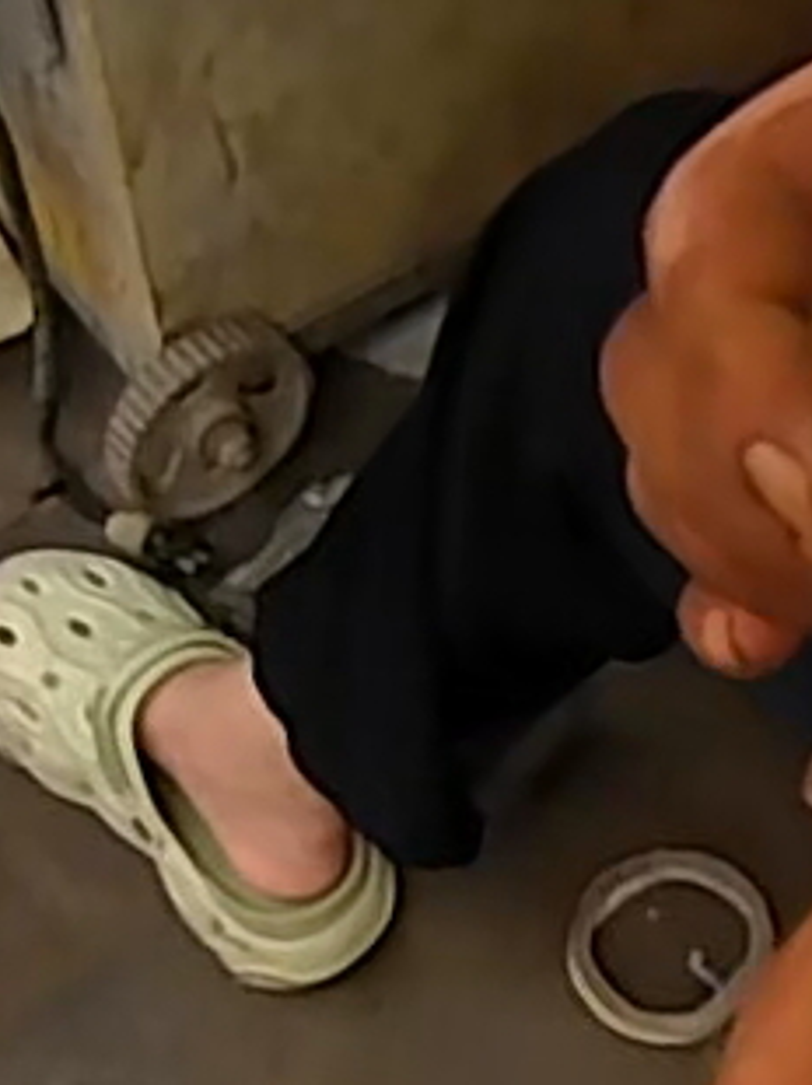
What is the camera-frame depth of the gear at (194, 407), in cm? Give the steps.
Edge pixels: (107, 419), (307, 419)
Real span across the line of sight ≈ 10.6 cm
Span in pixels = 307 − 107 = 200 px
Focal length ≈ 2030 px
Distance = focal length × real span / span in pixels = 2030 × 10.6 / 200 = 107.6 cm
